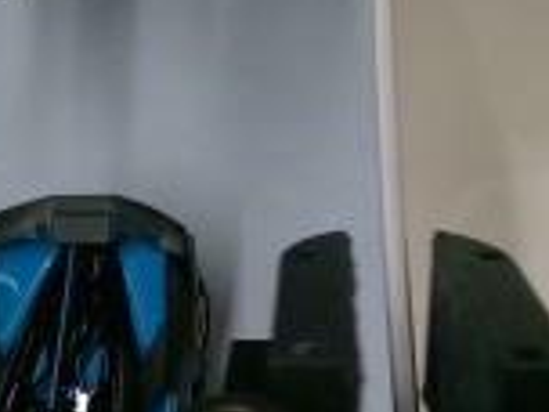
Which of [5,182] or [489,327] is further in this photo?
[5,182]

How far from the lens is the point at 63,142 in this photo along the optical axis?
272 millimetres

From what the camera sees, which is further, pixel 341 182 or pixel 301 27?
pixel 301 27

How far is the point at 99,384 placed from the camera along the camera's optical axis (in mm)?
208

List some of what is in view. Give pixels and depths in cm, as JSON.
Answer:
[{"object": "car", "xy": [70, 363], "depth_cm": 21.1}]

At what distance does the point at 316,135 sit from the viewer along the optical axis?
26.3 centimetres

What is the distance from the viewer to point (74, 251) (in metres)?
0.225

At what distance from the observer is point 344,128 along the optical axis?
26.2cm

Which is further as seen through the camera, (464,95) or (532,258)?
(532,258)

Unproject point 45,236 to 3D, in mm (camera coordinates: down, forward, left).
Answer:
(9, 225, 64)

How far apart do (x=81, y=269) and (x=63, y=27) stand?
0.108m

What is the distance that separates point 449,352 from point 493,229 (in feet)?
0.484

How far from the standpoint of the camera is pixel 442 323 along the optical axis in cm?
8.5

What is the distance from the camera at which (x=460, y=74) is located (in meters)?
0.195

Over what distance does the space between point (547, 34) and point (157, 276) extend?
120mm

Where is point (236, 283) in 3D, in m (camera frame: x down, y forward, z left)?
(0.025, 0.246, 0.011)

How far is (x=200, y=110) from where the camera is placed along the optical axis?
27.1 cm

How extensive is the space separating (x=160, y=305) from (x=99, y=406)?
0.031m
